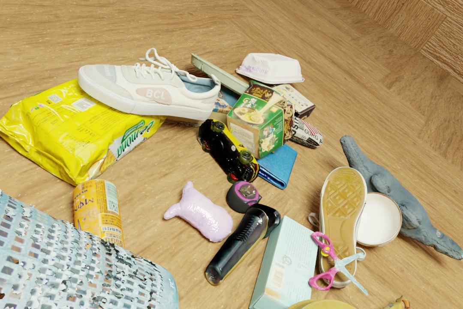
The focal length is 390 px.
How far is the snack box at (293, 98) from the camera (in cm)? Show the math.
Edges: (272, 86), (309, 115)
Actual size ≈ 12.6 cm
Apparent size = sqrt((309 - 272)^2 + (115 - 86)^2) = 47 px
Depth = focal length * actual size / apparent size = 390 * 12.6 / 47 = 104.6 cm
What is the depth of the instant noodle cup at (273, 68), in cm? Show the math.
Edges: (236, 69), (301, 71)
Actual size ≈ 18.2 cm
Apparent size = sqrt((301 - 236)^2 + (71 - 69)^2) = 65 px
Depth = focal length * actual size / apparent size = 390 * 18.2 / 65 = 109.2 cm
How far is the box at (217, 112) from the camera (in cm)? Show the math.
Edges: (170, 122), (230, 90)
Actual size ≈ 14.4 cm
Apparent size = sqrt((230 - 170)^2 + (122 - 90)^2) = 68 px
Depth = focal length * actual size / apparent size = 390 * 14.4 / 68 = 82.6 cm
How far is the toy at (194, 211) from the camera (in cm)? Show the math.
Edges: (181, 195), (231, 232)
Actual size ≈ 10.0 cm
Apparent size = sqrt((231 - 181)^2 + (232 - 195)^2) = 62 px
Depth = focal length * actual size / apparent size = 390 * 10.0 / 62 = 62.9 cm
